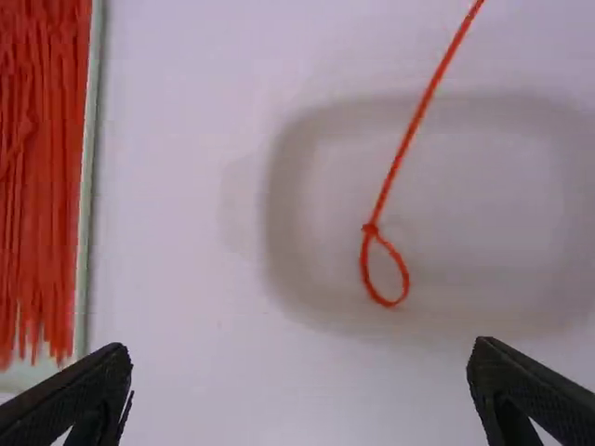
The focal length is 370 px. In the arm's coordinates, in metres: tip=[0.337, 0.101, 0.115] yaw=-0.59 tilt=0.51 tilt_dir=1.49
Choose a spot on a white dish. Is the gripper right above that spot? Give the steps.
White dish: pixel (307, 186)
Going straight down, the gripper lands at: (362, 277)
Error right in the picture ≈ -0.037 m
Error up in the picture ≈ 0.062 m
Picture right, in the arm's axes = (cos(yaw), sin(yaw)) = (cos(-0.59), sin(-0.59)) = (0.831, -0.556)
Picture up, in the arm's axes = (-sin(yaw), cos(yaw)) = (0.556, 0.831)
Move = error right × picture right + error up × picture up = -0.037 × (0.831, -0.556) + 0.062 × (0.556, 0.831) = (0.004, 0.072) m
Goal = tip + move = (0.337, 0.101) + (0.004, 0.072) = (0.341, 0.173) m
Length of the move = √(0.004² + 0.072²) = 0.072 m
Lined up (within 0.02 m)? 0.072 ≥ 0.02, so no
